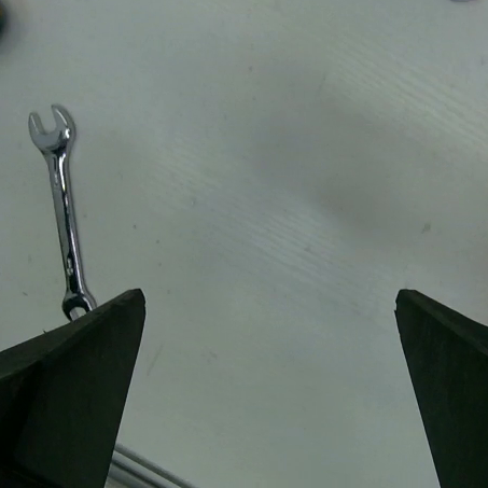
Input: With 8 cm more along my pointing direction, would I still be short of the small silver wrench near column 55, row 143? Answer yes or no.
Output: Yes.
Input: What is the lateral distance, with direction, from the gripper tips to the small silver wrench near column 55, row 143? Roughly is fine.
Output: Left by 0.14 m.
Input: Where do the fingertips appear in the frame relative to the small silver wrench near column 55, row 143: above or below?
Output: Below.
